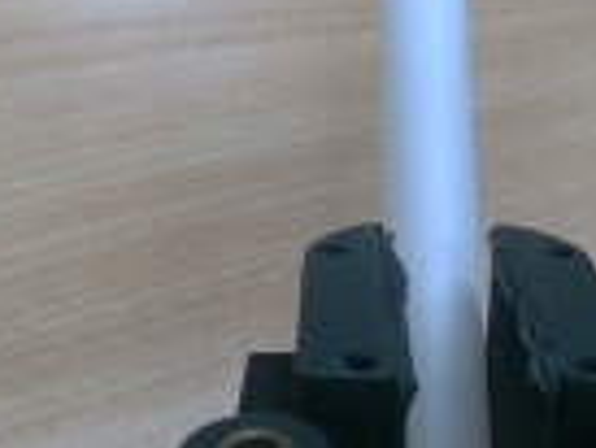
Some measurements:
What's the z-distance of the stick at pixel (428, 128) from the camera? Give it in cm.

Approximately 11.5 cm

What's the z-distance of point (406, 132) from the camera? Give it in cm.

Approximately 11.6 cm

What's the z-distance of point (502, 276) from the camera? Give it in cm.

Approximately 10.1 cm

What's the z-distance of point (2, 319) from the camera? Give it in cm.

Approximately 15.9 cm

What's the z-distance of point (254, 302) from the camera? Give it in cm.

Approximately 16.5 cm

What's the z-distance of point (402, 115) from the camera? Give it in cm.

Approximately 11.8 cm

